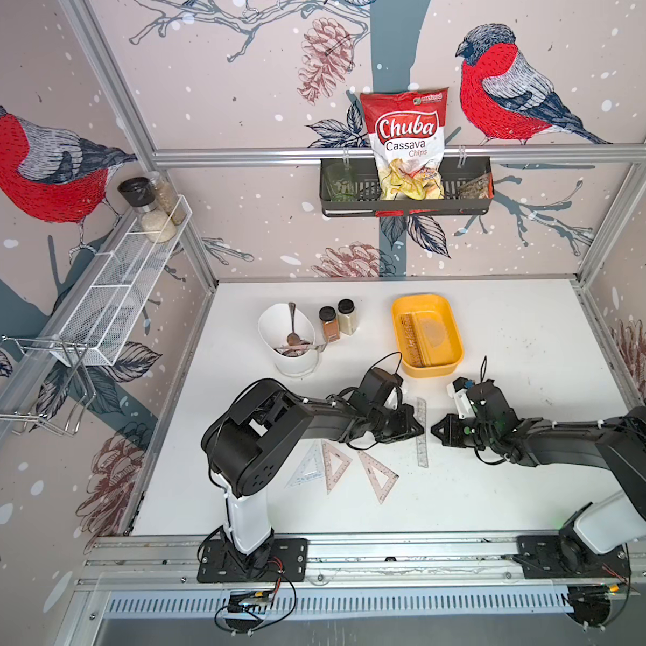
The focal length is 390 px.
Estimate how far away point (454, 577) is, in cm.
74.2
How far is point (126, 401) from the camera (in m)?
0.88
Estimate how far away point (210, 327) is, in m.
1.14
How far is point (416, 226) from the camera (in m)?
1.16
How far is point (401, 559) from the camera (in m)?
0.76
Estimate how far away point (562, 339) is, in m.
1.09
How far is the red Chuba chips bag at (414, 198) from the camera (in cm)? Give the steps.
Edge pixels: (383, 201), (444, 196)
Physical size ~ 14.3 cm
Size in pixels = sqrt((444 - 383)**2 + (201 - 196)**2) = 61 px
Distance = focal length * physical size / size in pixels = 390 * 14.3 / 61 = 91.4 cm
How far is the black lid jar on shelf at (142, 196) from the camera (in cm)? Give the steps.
Edge pixels: (128, 179), (155, 212)
Physical size ~ 8.4 cm
Size in pixels = sqrt((155 - 128)**2 + (212 - 179)**2) = 43 px
Distance = focal length * physical size / size in pixels = 390 * 8.4 / 43 = 76.2 cm
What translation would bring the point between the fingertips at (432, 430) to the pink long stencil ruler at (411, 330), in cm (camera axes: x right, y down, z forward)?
-3.3, -22.4, 18.7
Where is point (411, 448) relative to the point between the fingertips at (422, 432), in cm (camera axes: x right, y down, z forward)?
-2.6, 3.4, -1.3
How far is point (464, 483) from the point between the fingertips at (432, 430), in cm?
12.9
